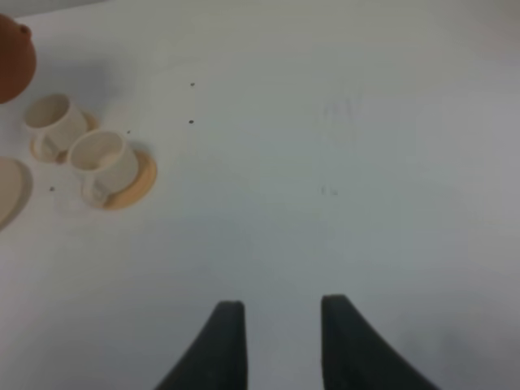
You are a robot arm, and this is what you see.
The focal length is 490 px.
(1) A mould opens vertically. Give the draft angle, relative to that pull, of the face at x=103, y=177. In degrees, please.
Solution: 2°
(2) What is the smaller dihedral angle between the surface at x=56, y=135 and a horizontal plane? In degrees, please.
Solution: 87°
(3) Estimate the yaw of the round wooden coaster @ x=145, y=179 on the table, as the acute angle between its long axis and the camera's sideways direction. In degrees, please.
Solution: 71°
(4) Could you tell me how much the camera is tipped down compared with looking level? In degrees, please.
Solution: 51°
